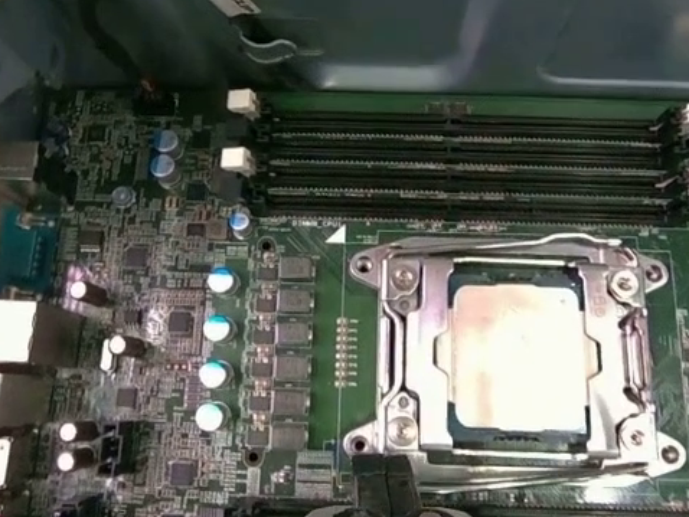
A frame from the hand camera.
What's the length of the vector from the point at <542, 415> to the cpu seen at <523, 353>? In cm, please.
1.9cm
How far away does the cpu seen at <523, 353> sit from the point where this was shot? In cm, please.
17.1cm
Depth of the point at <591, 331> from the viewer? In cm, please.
17.3cm
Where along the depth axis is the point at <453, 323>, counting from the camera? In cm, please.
17.5cm
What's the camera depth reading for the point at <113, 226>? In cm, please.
19.1cm
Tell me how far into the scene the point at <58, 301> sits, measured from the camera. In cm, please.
18.5cm
